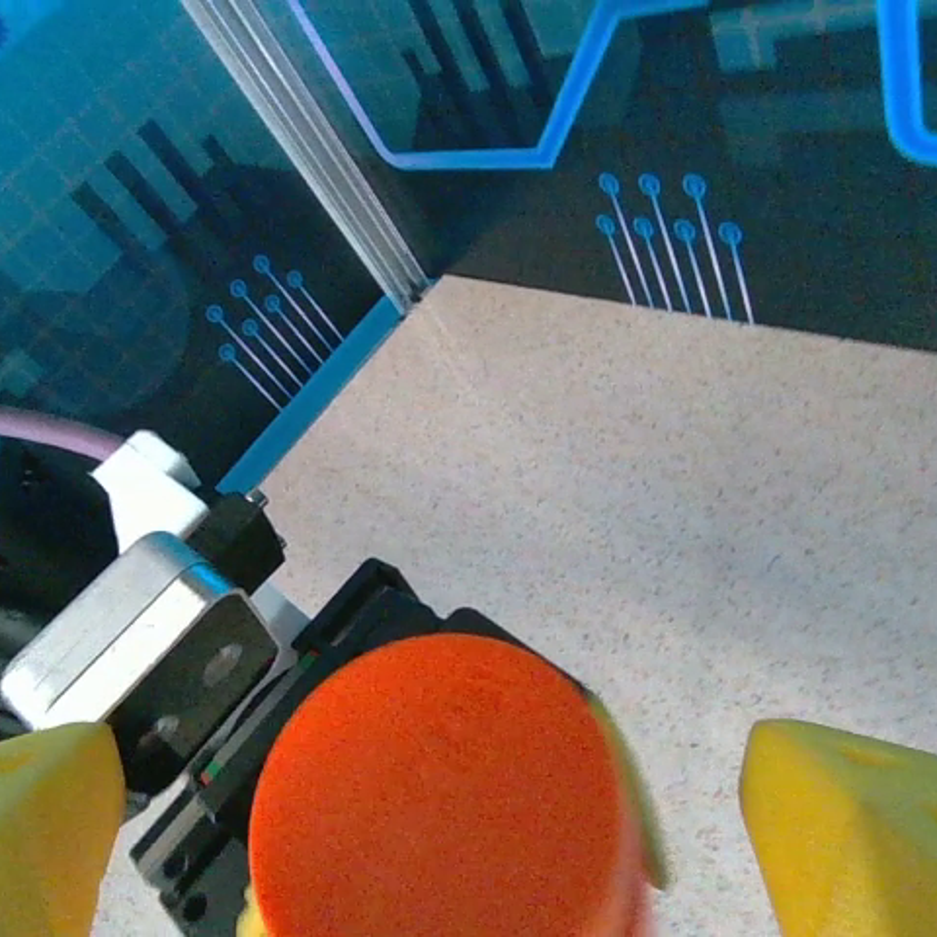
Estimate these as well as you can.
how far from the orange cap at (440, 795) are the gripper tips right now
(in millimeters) 6
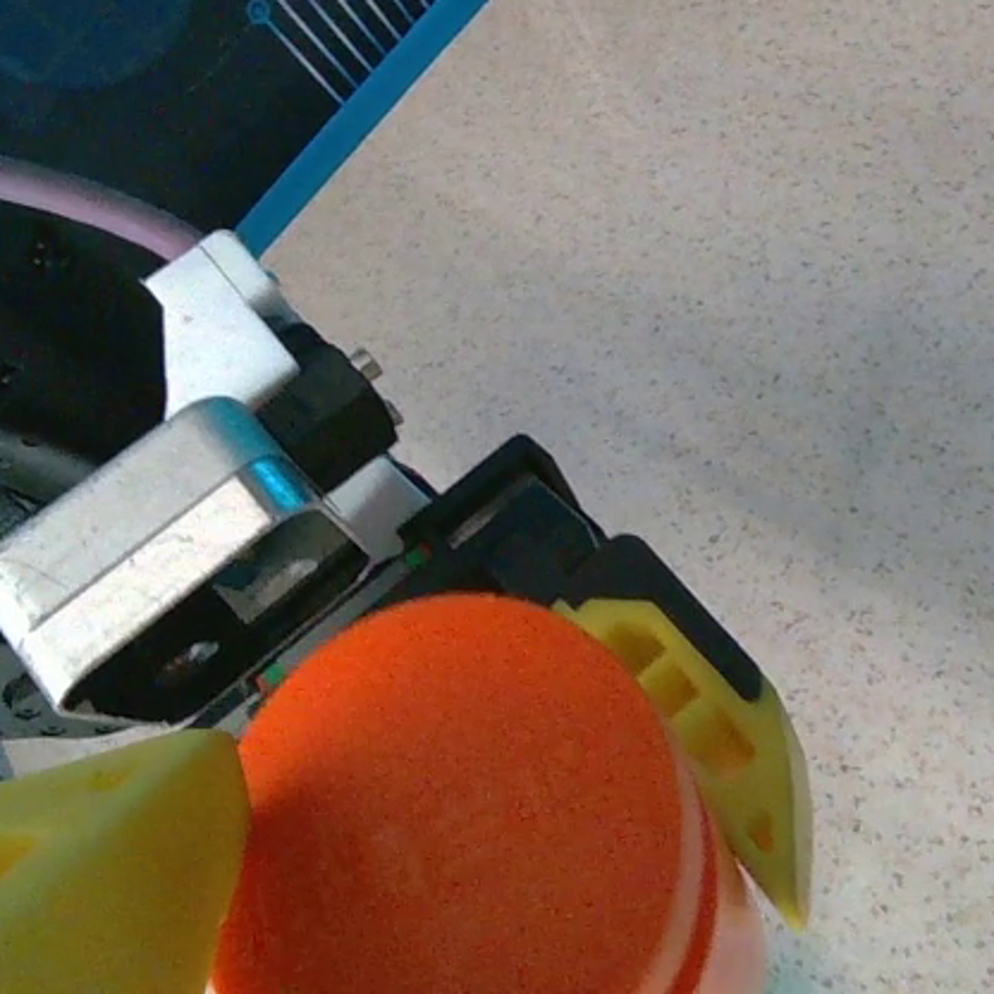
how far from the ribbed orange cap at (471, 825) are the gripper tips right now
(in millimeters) 17
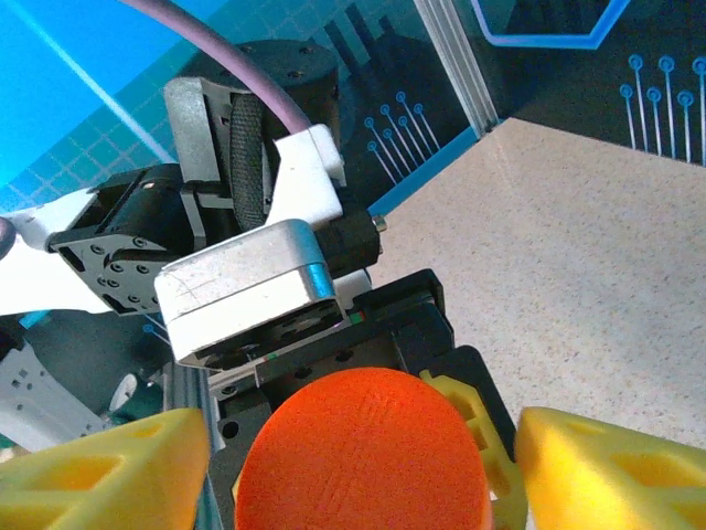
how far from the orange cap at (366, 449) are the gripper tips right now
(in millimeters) 9
